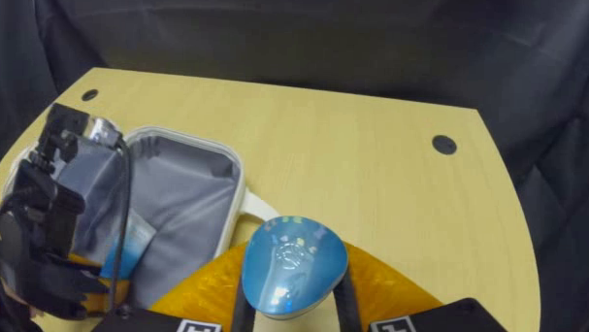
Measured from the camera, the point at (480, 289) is 35.5 cm away.
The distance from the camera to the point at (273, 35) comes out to 62.0 cm.
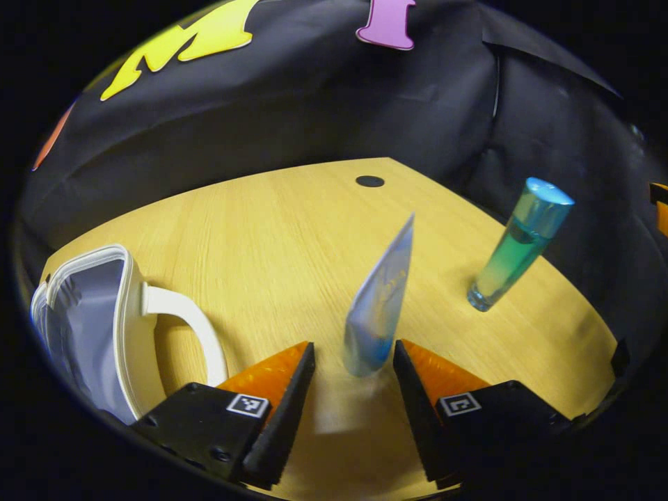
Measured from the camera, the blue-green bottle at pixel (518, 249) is 12.0 cm away.
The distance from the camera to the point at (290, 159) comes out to 41.9 cm.
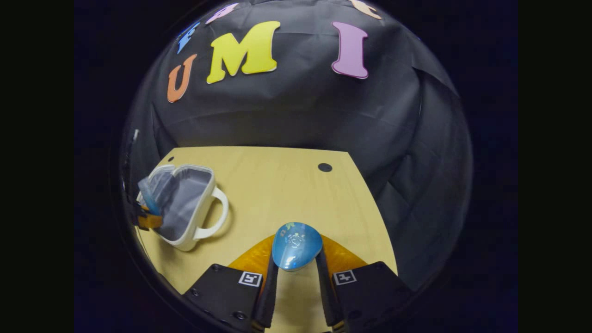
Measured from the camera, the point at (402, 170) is 79.4 cm away.
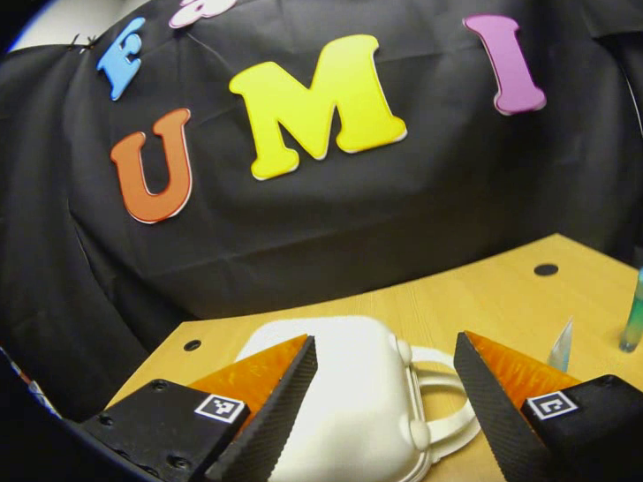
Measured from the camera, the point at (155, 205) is 61.6 cm away.
